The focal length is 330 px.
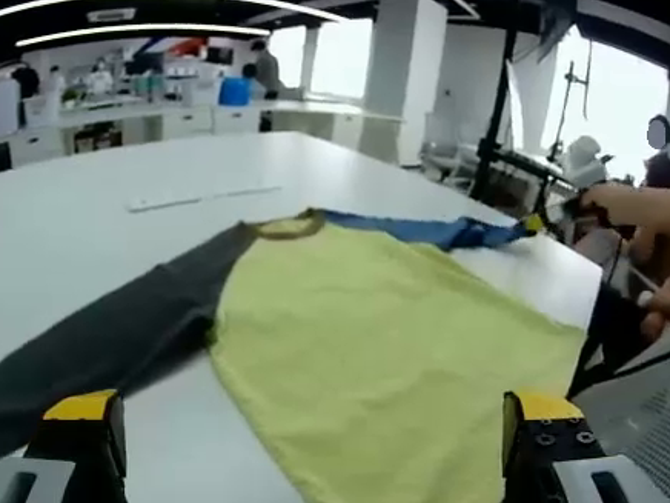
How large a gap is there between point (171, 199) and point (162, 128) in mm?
1943

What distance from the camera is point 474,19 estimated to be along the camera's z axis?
149.58 inches

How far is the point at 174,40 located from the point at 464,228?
21.781ft

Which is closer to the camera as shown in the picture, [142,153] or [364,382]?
[364,382]

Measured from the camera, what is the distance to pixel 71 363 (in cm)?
18.9

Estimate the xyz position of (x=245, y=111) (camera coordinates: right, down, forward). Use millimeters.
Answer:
(-702, -1125, 2373)

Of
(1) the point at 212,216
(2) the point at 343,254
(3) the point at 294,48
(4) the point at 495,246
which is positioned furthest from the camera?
(3) the point at 294,48

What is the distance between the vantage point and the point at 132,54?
436.8 centimetres

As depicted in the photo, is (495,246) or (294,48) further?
(294,48)

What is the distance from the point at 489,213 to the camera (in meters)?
0.711

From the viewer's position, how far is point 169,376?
0.699ft

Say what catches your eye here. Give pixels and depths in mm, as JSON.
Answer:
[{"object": "thin pale strip", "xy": [199, 199], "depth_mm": 524}, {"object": "dark grey sleeve", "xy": [83, 359], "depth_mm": 197}, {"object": "white table", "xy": [37, 228], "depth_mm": 360}, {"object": "blue sleeve", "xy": [421, 228], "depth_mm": 535}]

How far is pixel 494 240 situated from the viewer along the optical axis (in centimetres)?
53.7

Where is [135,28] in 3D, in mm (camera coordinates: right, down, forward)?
(-3638, -4276, 4215)

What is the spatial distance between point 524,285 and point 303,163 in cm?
60.5

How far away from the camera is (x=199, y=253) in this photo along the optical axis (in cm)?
37.0

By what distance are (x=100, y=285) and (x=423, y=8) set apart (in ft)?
15.829

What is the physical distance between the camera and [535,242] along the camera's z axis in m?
0.595
